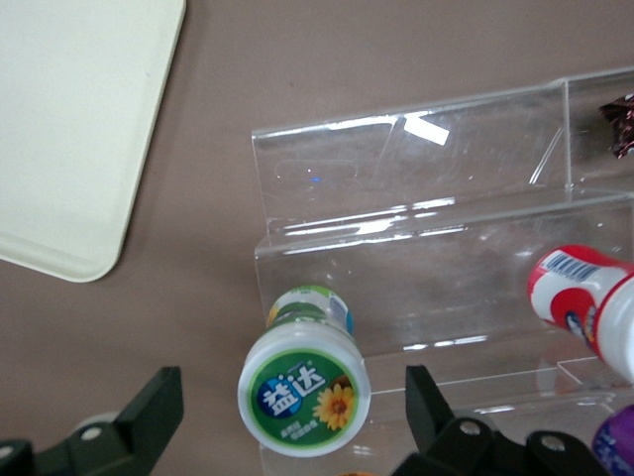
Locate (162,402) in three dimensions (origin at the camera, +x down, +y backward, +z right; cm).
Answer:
(5.3, -12.3, -5.1)

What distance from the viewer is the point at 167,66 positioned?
11.62 inches

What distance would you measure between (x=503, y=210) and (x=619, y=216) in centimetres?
9.4

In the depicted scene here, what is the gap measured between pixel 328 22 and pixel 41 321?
1.138ft

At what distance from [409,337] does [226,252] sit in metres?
0.171

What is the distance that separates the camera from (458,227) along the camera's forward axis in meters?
0.311

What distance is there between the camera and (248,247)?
31.7 cm

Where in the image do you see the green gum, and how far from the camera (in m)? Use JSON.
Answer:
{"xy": [302, 394], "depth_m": 0.154}

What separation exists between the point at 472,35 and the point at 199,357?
345 millimetres

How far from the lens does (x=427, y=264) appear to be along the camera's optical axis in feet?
1.037

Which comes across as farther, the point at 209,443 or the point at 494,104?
the point at 209,443

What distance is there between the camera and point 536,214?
30.8 centimetres

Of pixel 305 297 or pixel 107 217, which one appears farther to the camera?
pixel 107 217

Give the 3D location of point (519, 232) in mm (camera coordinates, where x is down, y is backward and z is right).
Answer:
(-5, -311, 162)

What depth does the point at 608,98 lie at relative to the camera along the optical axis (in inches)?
11.67

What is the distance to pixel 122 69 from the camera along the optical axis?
0.298m

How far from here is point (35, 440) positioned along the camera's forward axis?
34.3 centimetres

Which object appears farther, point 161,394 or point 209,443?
point 209,443
